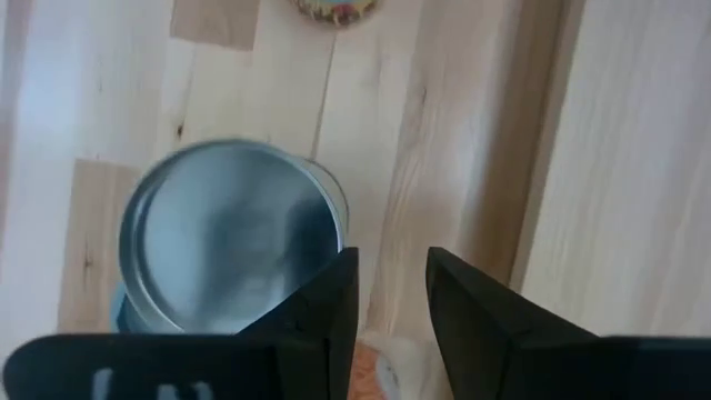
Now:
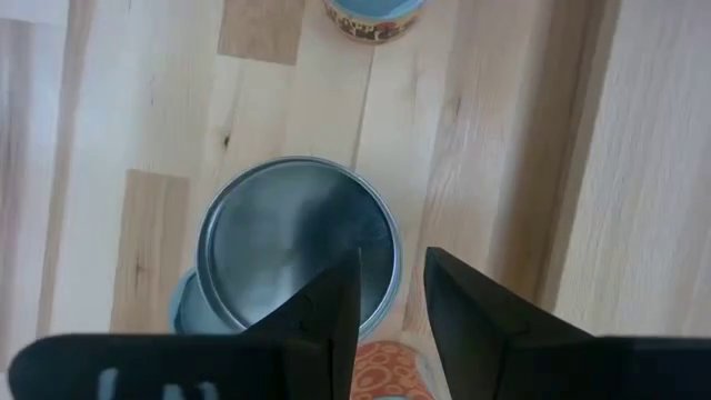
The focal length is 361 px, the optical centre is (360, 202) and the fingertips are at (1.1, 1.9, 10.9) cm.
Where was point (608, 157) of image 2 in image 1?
[573, 151]
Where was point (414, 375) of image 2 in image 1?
[373, 378]
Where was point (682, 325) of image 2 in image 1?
[650, 322]
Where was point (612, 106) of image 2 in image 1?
[578, 98]
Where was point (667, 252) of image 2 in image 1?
[635, 249]
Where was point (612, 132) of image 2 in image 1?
[578, 126]
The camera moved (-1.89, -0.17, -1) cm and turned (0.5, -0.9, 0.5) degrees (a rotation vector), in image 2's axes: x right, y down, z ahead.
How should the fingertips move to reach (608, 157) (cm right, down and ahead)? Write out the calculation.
Match in image 1: (573, 151)
Lens distortion: small
Without the rotation = (573, 151) rotated by (-0.5, 0.9, -0.5) degrees = (580, 152)
Disparity in x = 580 − 608 = -28 px
Pixels from centre = 580 − 360 = 220 px
Depth = (focal length × move right − pixels from centre × move ahead) / disparity = (361 × (-1.89) − 220 × (-1)) / (-28) = (-682.29 − (-220)) / (-28) = -462.29 / (-28) = 16.5 cm
Right of the camera ≈ 11.5 cm
Down from the camera ≈ -2.1 cm
Offset = (right, down, depth) − fingertips = (11.5, -2.1, 16.5) − (1.1, 1.9, 10.9) = (10.4, -4.0, 5.6) cm
Would the fingertips close on that exact spot? no
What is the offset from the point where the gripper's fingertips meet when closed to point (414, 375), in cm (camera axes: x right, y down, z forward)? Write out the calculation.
Match in image 1: (373, 378)
Lens distortion: small
Without the rotation = (373, 378) rotated by (-0.5, 0.9, -0.5) degrees = (380, 382)
Disparity in x = 380 − 414 = -34 px
Pixels from centre = 380 − 360 = 20 px
Depth = (focal length × move right − pixels from centre × move ahead) / disparity = (361 × (-1.89) − 20 × (-1)) / (-34) = (-682.29 − (-20)) / (-34) = -662.29 / (-34) = 19.5 cm
Right of the camera = (x − centre x) × depth / focal length = (414 − 360) × 19.5 / 361 = 2.9 cm
Down from the camera = (y − centre y) × depth / focal length = (375 − 202) × 19.5 / 361 = 9.3 cm
Offset = (right, down, depth) − fingertips = (2.9, 9.3, 19.5) − (1.1, 1.9, 10.9) = (1.8, 7.4, 8.6) cm
Would the fingertips close on that exact spot? no
